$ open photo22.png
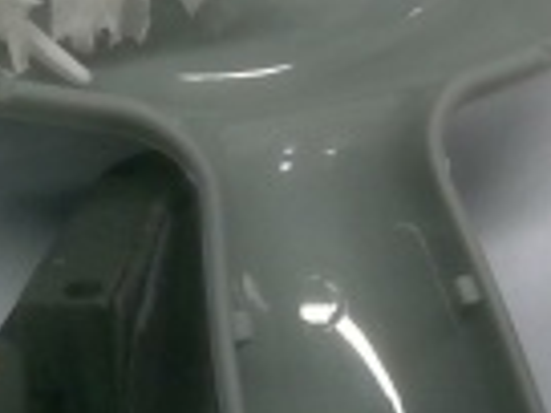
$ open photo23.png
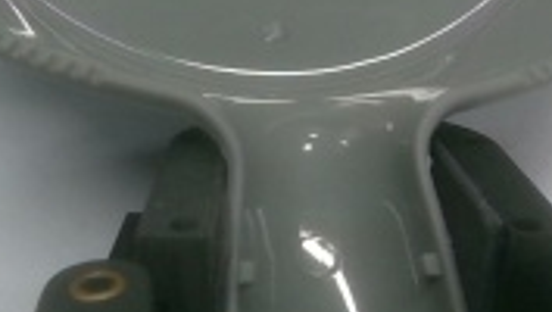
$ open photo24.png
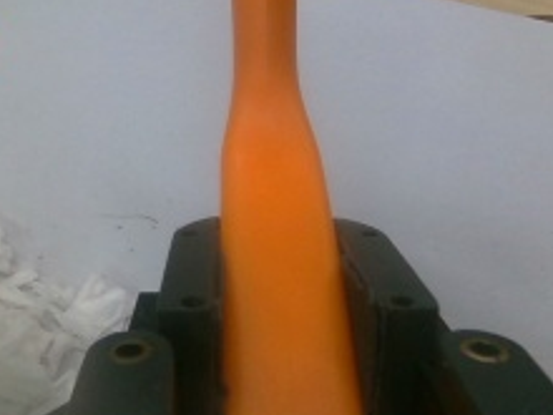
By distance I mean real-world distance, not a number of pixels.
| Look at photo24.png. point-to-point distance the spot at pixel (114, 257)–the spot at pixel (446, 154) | 149 millimetres |
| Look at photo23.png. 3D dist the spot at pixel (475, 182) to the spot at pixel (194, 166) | 35 millimetres |
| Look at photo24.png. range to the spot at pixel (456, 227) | 220 millimetres |
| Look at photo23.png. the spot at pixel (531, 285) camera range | 74 millimetres |
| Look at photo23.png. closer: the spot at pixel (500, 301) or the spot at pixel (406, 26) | The spot at pixel (500, 301) |
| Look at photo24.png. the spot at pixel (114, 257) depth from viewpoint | 217 millimetres |
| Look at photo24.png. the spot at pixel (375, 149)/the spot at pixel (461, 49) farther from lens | The spot at pixel (461, 49) |
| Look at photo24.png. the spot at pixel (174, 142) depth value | 261 millimetres |
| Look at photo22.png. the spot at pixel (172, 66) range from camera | 115 millimetres |
